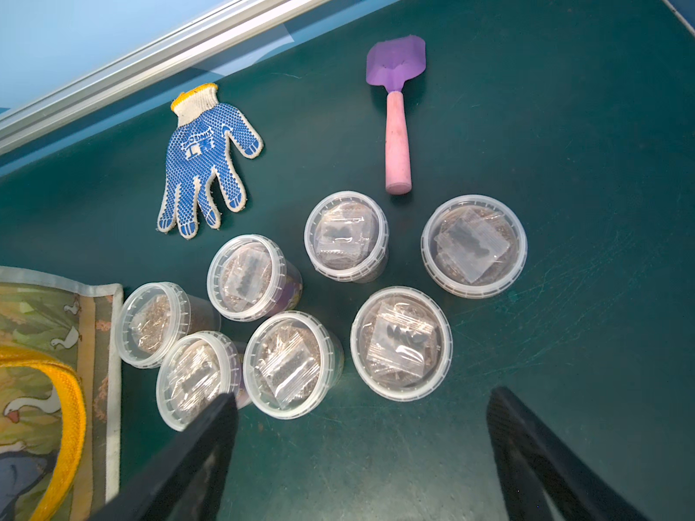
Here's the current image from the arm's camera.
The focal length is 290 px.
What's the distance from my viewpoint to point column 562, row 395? Somewhere near 22.1 centimetres.
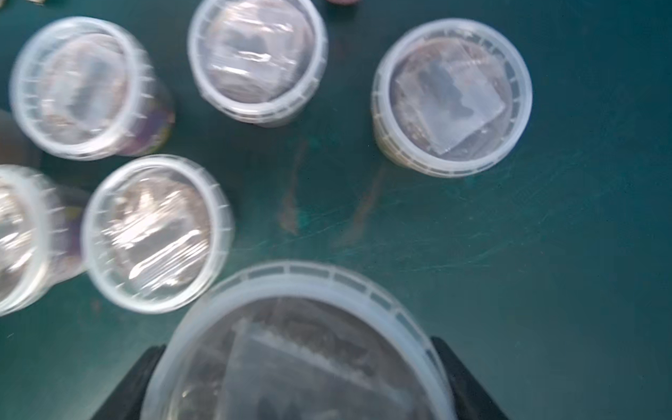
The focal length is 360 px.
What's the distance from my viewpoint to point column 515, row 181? Somewhere near 23.6 centimetres.
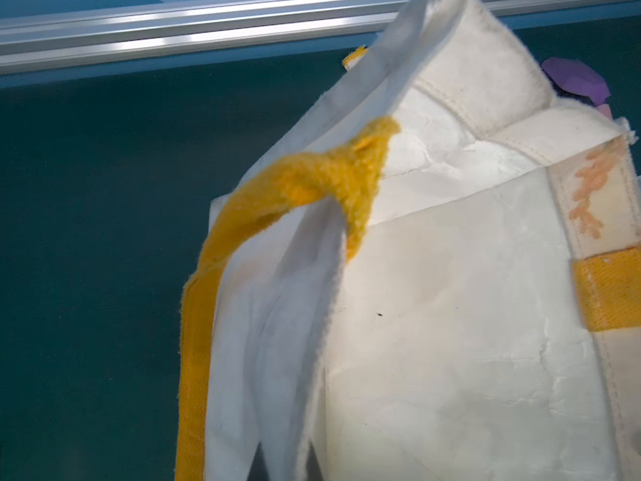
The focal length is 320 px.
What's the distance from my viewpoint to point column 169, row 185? Somewhere near 33.7 centimetres.
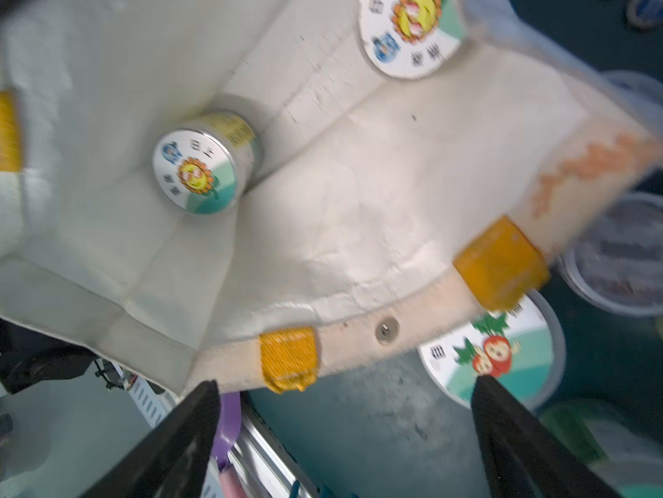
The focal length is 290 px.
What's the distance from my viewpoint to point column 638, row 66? Somewhere near 21.7 centimetres.
